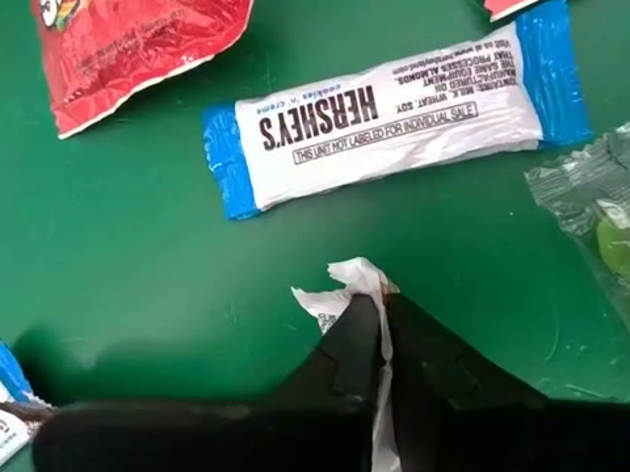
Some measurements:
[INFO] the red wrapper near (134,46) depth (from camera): 4 inches
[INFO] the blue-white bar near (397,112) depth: 4 inches
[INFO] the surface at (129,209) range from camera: 5 inches
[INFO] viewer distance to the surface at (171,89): 5 inches
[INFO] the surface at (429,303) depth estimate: 5 inches
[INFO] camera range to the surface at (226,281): 5 inches
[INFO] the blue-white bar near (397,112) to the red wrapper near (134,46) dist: 3 inches
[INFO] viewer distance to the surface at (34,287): 6 inches
